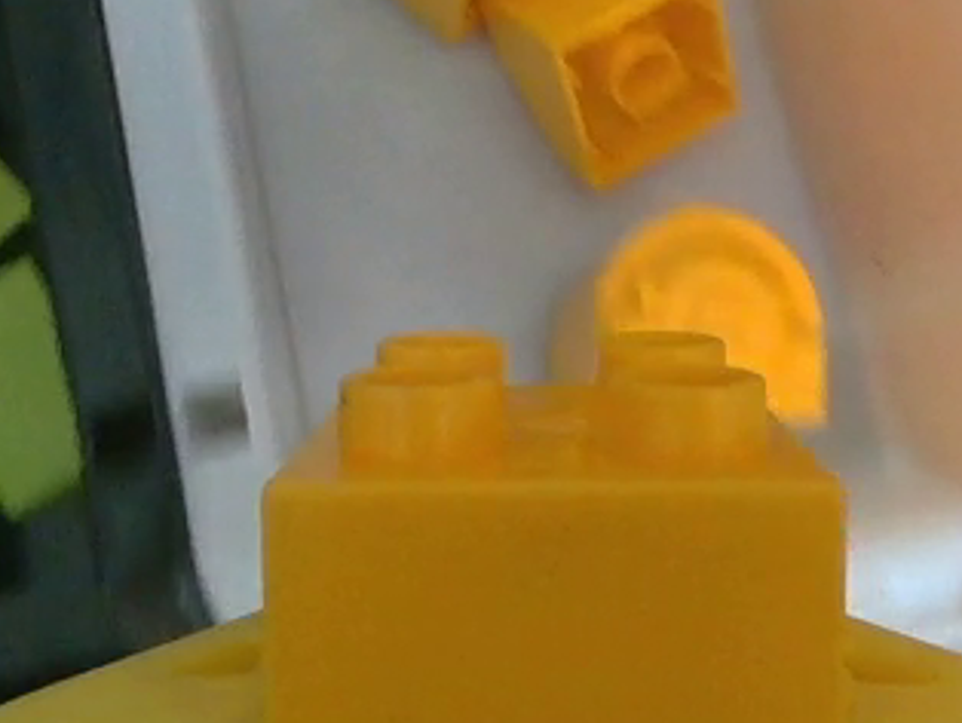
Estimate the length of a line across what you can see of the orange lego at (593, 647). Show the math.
Actual size ≈ 2.9 cm
Edge pixels: (268, 647), (837, 647)
Apparent size = 837 - 268 = 569 px
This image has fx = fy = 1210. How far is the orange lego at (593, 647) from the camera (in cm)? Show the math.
Depth = focal length × actual size / apparent size = 1210 × 2.9 / 569 = 6.2 cm
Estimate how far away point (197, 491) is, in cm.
12.9
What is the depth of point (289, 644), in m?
0.06
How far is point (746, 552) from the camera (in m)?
0.06
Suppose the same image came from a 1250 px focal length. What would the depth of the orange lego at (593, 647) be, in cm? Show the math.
Depth = focal length × actual size / apparent size = 1250 × 2.9 / 569 = 6.4 cm
